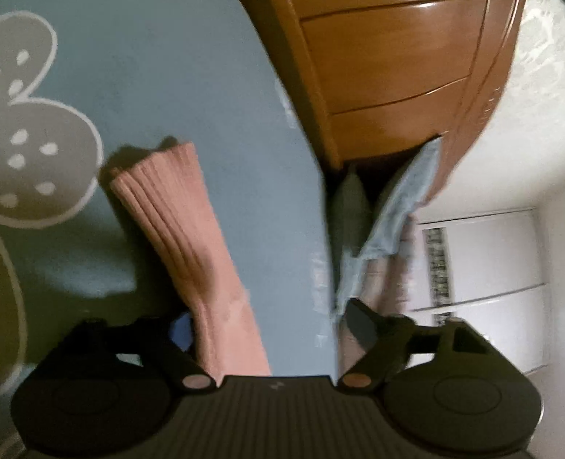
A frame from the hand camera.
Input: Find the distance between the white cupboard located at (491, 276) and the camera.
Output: Approx. 1875 millimetres.
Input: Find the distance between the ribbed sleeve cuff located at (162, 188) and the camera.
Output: Approx. 125 millimetres.
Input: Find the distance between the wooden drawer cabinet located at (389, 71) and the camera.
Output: Approx. 421 millimetres.
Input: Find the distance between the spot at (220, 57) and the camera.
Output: Approx. 223 millimetres.
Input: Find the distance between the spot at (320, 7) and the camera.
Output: Approx. 280 millimetres.
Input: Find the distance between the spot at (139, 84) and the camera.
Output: Approx. 125 millimetres.
